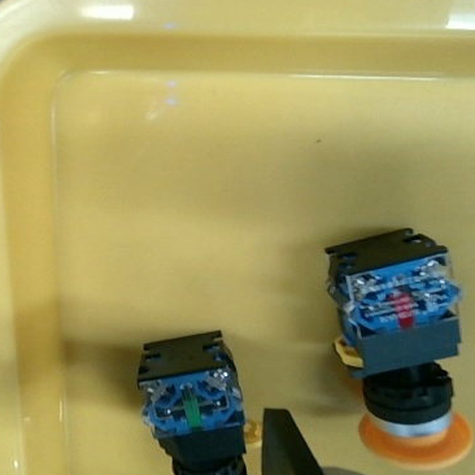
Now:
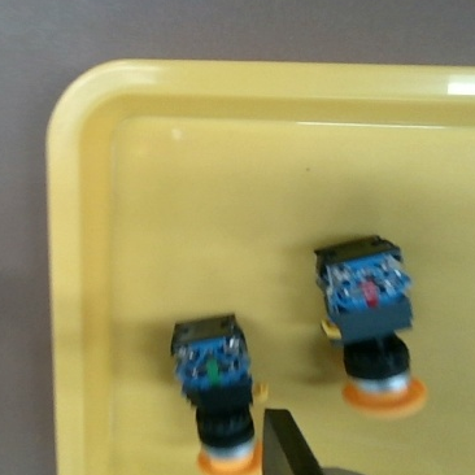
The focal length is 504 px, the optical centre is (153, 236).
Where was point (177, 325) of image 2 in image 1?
[146, 346]
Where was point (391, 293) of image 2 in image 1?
[432, 310]
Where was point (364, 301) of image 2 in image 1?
[395, 320]
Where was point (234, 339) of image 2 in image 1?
[220, 370]
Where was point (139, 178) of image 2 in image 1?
[91, 155]
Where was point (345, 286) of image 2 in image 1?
[371, 300]
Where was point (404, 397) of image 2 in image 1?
[443, 441]
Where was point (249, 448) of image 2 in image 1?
out of view
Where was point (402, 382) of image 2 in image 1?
[442, 422]
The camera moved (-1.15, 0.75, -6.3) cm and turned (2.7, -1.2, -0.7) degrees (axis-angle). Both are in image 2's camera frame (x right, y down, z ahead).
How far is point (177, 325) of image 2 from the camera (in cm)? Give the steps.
In image 1: (146, 346)
Lens distortion: small
Without the rotation = (146, 346) rotated by (-2.7, 1.2, 0.7) degrees = (155, 371)
Parallax in y = 371 - 325 = 46 px
Pixels from centre = 371 - 236 = 135 px
Depth = (focal length · move down - pixels from centre · move ahead) / parallax = (504 · 0.75 - 135 · (-6.3)) / 46 = (378 - (-850.5)) / 46 = 1228.5 / 46 = 26.7 cm
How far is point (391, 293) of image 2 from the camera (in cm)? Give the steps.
In image 1: (432, 310)
Lens distortion: small
Without the rotation = (432, 310) rotated by (-2.7, 1.2, 0.7) degrees = (447, 339)
Parallax in x = 447 - 391 = 56 px
Pixels from centre = 447 - 153 = 294 px
Depth = (focal length · move right - pixels from centre · move ahead) / parallax = (504 · (-1.15) - 294 · (-6.3)) / 56 = (-579.6 - (-1852.2)) / 56 = 1272.6 / 56 = 22.7 cm
